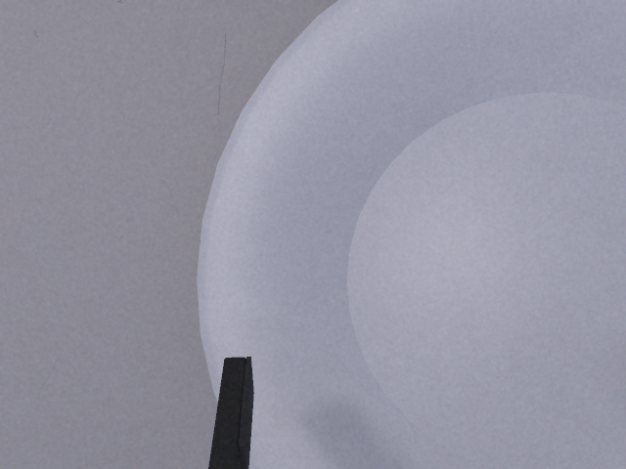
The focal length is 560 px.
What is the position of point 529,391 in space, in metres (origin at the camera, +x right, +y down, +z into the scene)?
(0.060, 0.043, 0.155)

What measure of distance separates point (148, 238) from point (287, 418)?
0.241 feet

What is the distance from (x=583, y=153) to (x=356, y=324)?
0.08 meters

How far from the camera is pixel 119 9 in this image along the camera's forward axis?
0.608 feet

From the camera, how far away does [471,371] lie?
15.8 centimetres

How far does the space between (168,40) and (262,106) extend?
2.00 inches

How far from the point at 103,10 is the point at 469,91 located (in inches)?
4.83

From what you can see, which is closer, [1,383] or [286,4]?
[286,4]

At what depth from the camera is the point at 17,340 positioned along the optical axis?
0.19 meters

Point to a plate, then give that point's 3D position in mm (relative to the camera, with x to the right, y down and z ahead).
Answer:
(428, 239), at (33, 2, 160)

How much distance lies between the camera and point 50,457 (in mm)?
190

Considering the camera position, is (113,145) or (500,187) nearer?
(500,187)

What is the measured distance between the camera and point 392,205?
0.533 ft

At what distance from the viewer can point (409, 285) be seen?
0.16 meters

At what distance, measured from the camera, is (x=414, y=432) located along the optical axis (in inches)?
6.31

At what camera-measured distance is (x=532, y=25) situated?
148 millimetres

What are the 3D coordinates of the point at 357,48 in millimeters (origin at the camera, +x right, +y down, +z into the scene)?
(12, -51, 153)
